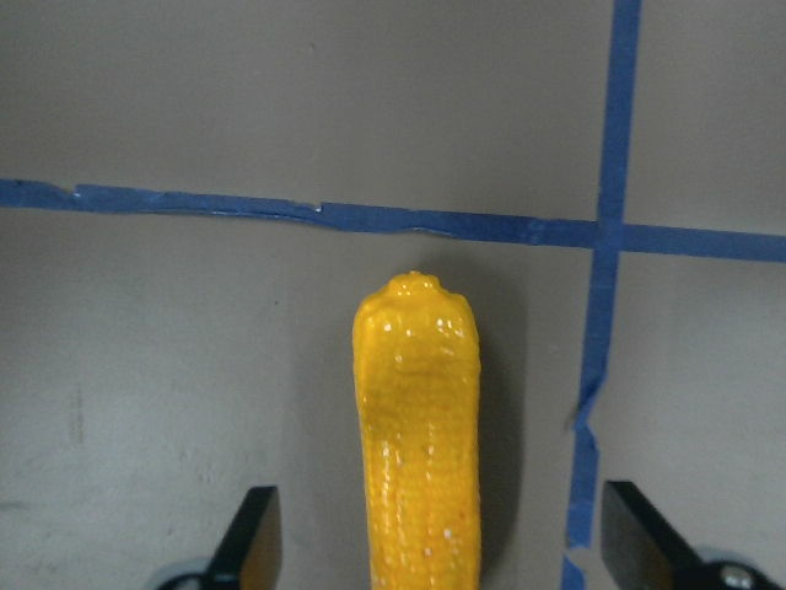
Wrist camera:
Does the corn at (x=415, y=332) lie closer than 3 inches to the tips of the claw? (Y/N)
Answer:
Y
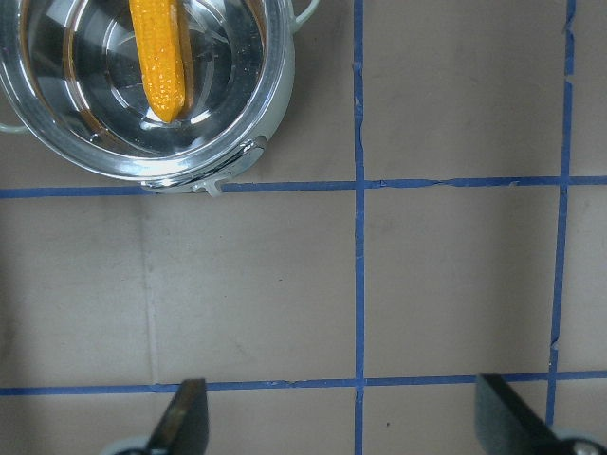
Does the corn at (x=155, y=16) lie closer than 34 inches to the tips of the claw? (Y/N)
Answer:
Y
